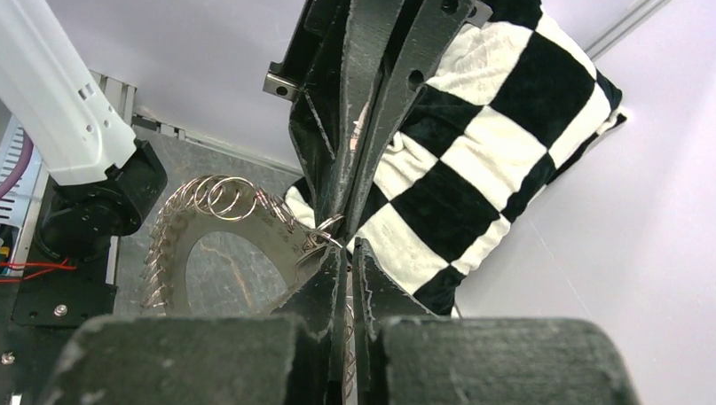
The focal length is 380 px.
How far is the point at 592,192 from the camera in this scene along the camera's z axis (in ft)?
2.52

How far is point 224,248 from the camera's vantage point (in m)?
0.55

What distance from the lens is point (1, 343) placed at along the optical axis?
330 mm

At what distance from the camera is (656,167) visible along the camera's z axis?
2.300ft

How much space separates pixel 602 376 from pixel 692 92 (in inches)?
35.43

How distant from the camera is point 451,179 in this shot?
66.8cm

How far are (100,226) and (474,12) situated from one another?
35.8cm

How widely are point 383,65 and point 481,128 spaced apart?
54.5 centimetres

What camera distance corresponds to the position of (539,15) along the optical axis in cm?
64.9

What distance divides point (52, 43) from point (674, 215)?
2.885ft

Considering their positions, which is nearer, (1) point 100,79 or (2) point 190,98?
(1) point 100,79

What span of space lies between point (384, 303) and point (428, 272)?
0.64m

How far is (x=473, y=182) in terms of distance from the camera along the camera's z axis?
67.1 centimetres

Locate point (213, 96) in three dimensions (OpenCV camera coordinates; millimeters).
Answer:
(-257, -189, 679)

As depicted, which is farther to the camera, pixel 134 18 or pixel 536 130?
pixel 536 130

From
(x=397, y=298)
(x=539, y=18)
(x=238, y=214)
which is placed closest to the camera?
(x=397, y=298)

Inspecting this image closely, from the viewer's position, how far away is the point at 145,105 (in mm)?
647

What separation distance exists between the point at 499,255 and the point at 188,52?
0.75 metres

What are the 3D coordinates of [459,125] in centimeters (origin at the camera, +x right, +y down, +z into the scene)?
(17.7, -13.5, 67.3)

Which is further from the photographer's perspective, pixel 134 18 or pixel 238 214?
pixel 134 18

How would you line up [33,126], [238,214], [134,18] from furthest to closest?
[134,18], [33,126], [238,214]

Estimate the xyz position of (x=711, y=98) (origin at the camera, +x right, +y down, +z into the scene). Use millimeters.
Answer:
(613, -180, 666)

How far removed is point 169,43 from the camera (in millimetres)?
591
